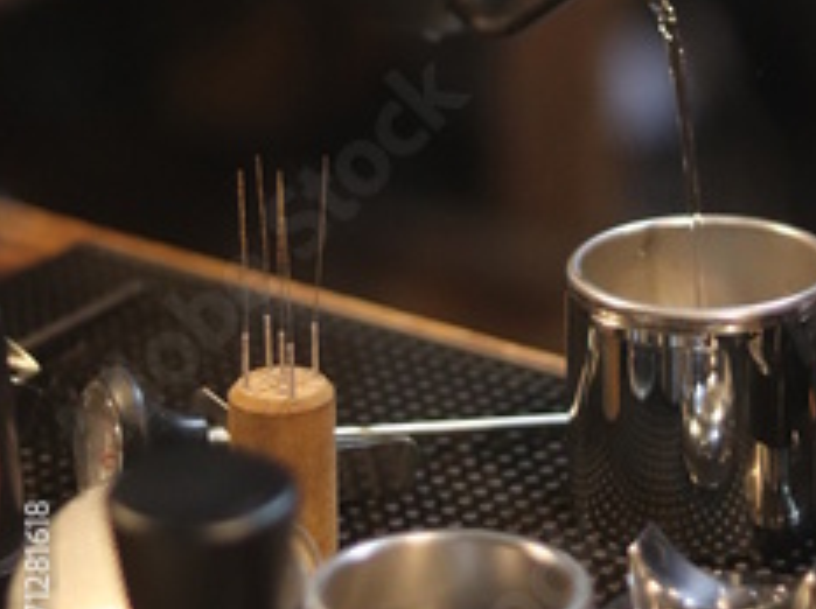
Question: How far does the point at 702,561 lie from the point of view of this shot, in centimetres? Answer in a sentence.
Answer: The point at 702,561 lies at roughly 94.5 cm from the camera.

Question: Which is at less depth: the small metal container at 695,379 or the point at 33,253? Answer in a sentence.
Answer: Comparing how far the small metal container at 695,379 and the point at 33,253 are from the camera, the nearer is the small metal container at 695,379.

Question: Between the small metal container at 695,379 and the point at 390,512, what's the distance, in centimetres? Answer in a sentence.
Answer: Between the small metal container at 695,379 and the point at 390,512, the distance is 10.3 cm.

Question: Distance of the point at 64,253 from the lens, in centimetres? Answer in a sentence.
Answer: From where the picture was taken, the point at 64,253 is about 115.4 cm away.

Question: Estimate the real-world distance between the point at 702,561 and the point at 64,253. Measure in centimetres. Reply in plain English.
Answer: Straight-line distance, the point at 702,561 to the point at 64,253: 28.8 cm.

